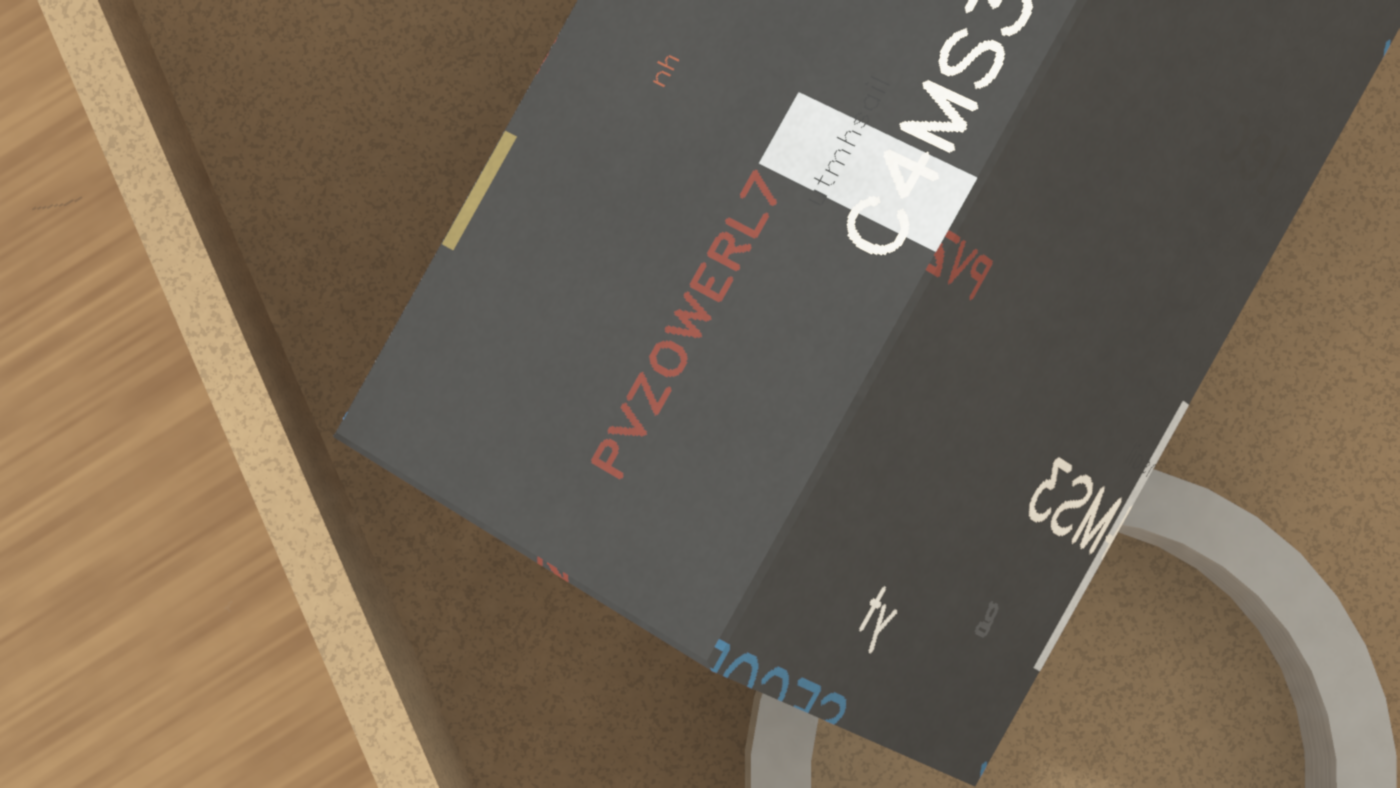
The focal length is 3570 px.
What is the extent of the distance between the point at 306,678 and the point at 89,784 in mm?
36

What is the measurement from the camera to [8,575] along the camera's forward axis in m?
0.538

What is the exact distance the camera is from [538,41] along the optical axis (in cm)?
54.2

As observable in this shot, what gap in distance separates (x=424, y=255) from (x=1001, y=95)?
0.134 metres

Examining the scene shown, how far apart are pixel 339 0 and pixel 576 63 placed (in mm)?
86

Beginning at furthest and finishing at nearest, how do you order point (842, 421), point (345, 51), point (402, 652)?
point (345, 51), point (402, 652), point (842, 421)

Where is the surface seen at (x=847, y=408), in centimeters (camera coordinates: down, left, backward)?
(0.2, -1.8, -43.1)

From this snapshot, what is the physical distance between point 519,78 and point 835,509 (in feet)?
0.427

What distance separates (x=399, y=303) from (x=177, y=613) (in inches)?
2.26

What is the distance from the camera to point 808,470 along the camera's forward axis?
43.1 centimetres

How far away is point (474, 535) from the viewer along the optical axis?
537 millimetres

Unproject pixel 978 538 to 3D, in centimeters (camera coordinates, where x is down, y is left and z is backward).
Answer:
(1.9, -3.6, -46.4)

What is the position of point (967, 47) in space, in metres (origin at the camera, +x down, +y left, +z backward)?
(-0.042, -0.033, -0.437)

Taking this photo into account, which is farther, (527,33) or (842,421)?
(527,33)

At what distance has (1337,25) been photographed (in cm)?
47.8

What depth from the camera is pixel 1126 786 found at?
53.7cm

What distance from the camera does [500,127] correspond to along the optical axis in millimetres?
541

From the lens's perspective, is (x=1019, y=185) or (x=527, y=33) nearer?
(x=1019, y=185)

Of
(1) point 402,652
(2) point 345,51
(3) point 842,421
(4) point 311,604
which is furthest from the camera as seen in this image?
(2) point 345,51

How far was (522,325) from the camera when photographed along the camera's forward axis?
459mm

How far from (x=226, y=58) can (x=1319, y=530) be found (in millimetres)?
180

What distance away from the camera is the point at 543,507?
44.9cm
